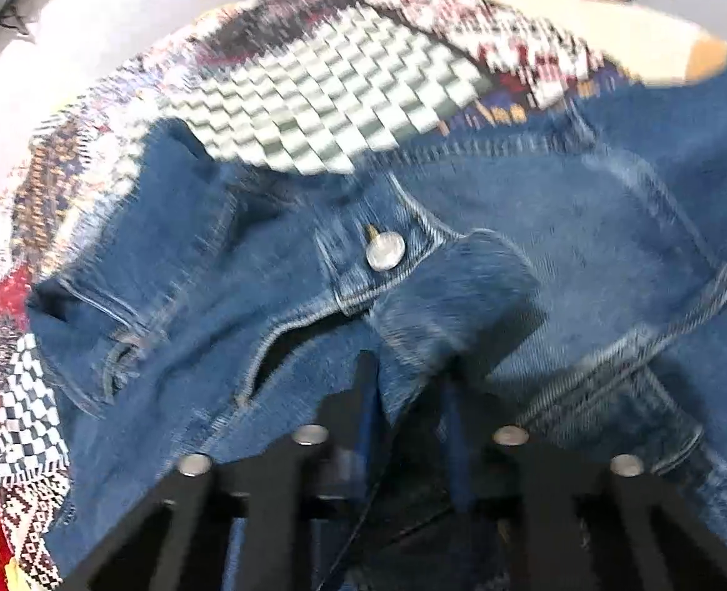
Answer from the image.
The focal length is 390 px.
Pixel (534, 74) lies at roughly 19.5 centimeters from the camera.
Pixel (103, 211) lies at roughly 24.7 centimeters from the camera.
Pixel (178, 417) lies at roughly 17.2 centimeters from the camera.
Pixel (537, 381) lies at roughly 12.6 centimeters from the camera.
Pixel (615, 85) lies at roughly 16.6 centimeters from the camera.
